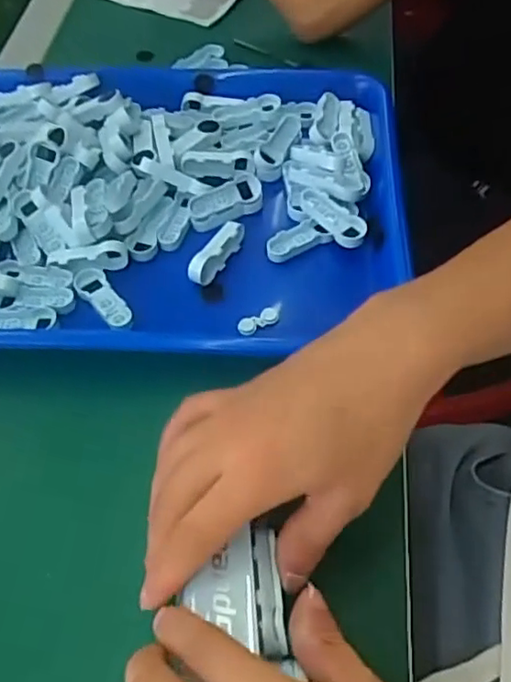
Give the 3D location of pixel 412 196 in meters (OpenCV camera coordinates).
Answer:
(0.176, -0.162, 0.686)

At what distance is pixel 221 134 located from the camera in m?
0.432

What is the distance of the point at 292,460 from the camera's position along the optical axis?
23.8cm

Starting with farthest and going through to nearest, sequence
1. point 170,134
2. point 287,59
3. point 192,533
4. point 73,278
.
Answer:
point 287,59 > point 170,134 > point 73,278 > point 192,533

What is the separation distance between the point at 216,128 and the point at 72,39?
28.5 cm

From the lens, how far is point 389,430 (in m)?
0.246

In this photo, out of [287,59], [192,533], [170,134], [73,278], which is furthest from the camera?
[287,59]

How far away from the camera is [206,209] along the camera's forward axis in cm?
39.3

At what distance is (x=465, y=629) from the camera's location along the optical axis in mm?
357

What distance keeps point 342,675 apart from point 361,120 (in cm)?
34.5

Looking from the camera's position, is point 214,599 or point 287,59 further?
point 287,59

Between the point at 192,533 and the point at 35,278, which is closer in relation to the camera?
the point at 192,533

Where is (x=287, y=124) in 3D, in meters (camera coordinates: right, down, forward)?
(0.023, -0.152, 0.425)

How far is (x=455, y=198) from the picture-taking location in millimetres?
693

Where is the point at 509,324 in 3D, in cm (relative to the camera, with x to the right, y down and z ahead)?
(11.1, -0.7, 27.0)

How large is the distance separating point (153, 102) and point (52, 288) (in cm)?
17.5

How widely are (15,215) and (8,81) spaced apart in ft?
0.408

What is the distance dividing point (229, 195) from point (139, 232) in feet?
0.207

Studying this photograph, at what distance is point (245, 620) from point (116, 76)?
14.51 inches

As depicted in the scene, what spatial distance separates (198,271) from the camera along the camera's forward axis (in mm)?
369

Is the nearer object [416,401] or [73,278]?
[416,401]

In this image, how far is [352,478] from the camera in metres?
0.244

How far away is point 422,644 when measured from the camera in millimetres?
361
